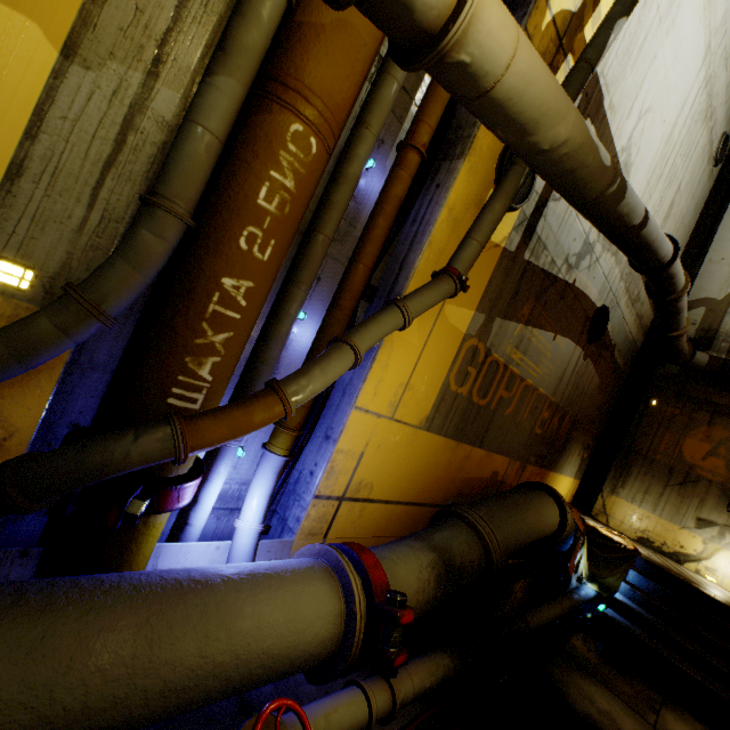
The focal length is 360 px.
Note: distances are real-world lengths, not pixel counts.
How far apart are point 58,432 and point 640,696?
7.21 m

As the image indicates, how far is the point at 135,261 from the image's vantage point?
212 centimetres

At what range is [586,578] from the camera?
293 inches

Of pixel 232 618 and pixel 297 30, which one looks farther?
pixel 297 30

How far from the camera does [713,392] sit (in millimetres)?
9195

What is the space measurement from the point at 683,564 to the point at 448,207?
1034 cm

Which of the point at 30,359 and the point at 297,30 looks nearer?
the point at 30,359

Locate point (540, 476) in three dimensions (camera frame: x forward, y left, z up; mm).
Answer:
(8172, -3920, -2490)

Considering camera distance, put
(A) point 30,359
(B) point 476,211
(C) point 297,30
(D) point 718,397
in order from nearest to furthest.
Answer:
(A) point 30,359
(C) point 297,30
(B) point 476,211
(D) point 718,397

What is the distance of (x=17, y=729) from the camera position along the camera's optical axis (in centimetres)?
148

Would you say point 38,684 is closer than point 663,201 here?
Yes

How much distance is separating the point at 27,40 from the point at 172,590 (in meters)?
2.98

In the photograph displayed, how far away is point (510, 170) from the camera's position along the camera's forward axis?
3.96 metres

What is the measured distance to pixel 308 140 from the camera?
2.56m

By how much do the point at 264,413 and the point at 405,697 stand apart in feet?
8.00

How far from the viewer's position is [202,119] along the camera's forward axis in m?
2.14

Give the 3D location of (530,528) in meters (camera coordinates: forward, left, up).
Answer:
(4.87, -2.21, -2.18)

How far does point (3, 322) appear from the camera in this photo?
2041mm

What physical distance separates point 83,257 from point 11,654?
1.97m

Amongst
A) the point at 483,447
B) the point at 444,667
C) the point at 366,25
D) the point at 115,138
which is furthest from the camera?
the point at 483,447

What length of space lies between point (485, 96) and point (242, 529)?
394 cm

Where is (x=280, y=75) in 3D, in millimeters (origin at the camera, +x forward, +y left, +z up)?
(2426, 565, 1922)

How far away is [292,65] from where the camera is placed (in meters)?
2.43
